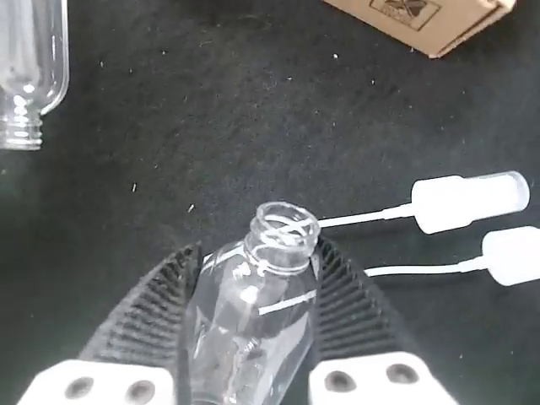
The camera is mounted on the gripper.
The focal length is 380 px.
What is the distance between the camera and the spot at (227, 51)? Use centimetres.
about 17.4 cm
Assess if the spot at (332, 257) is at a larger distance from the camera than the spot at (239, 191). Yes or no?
no
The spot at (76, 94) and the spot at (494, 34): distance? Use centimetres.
about 19.2 cm
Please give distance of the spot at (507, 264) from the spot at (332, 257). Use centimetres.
about 10.5 cm
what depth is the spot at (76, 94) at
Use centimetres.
about 17.6 cm
